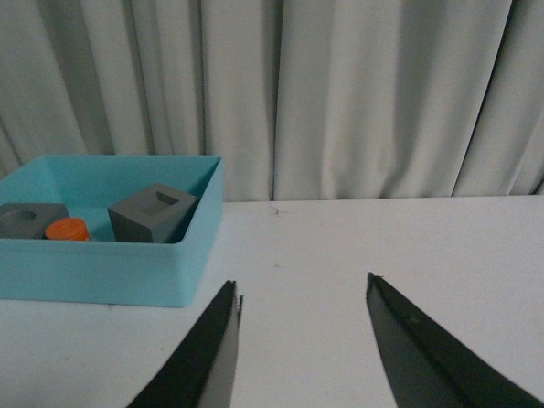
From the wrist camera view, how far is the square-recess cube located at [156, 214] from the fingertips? 15.8 inches
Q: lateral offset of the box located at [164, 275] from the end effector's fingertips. Left: 4.5 inches
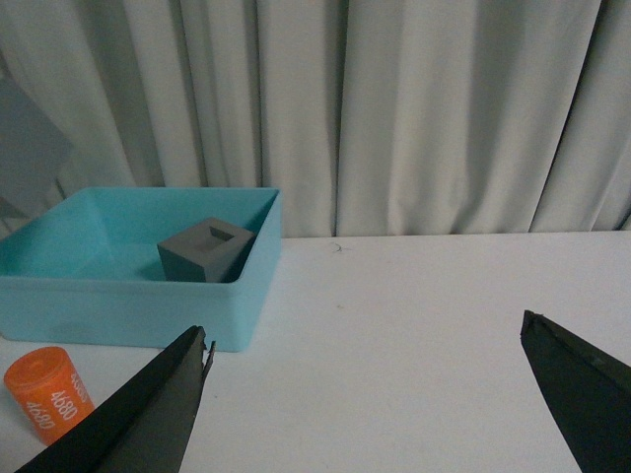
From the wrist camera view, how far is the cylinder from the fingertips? 13.0 inches
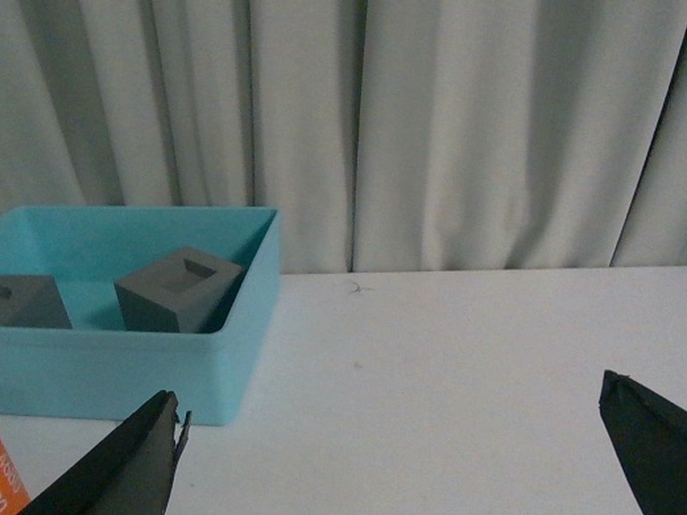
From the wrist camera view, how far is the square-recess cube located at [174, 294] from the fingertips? 15.7 inches
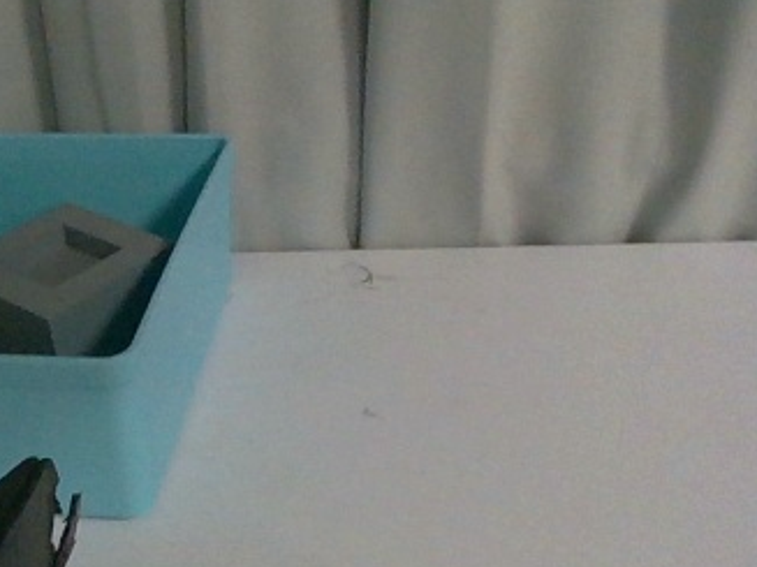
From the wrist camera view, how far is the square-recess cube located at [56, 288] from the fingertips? 15.6 inches
